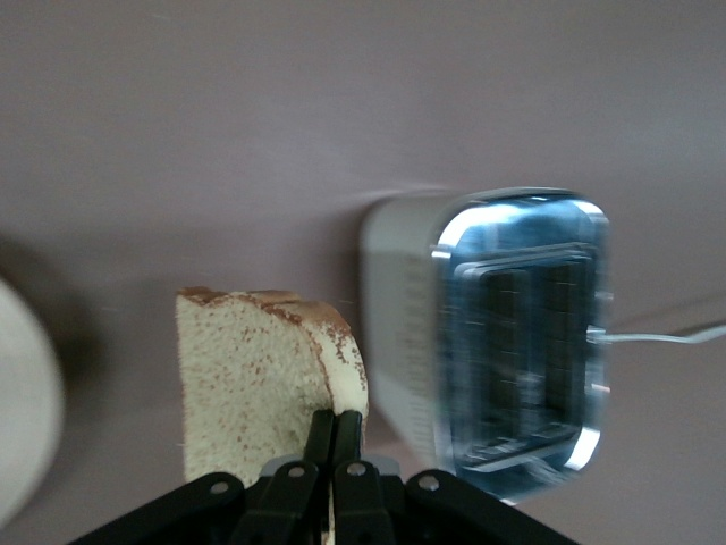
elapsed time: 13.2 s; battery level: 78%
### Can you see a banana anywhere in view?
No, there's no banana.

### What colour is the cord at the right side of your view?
The cord is white.

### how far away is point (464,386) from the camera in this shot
319 mm

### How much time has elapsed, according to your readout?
13.2 s

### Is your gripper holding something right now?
Yes, my gripper is holding a piece of bread.

